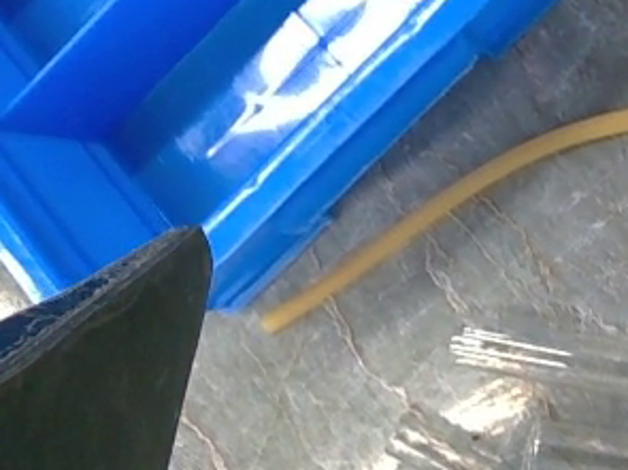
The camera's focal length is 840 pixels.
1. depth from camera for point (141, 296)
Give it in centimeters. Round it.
About 13 centimeters.
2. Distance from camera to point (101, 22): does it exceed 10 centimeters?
Yep.
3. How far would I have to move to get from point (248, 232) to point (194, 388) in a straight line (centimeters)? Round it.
About 12 centimeters.
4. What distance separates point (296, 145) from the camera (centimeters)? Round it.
About 22 centimeters.
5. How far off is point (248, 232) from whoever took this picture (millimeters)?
About 227 millimeters.
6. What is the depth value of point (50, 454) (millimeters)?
About 101 millimeters.
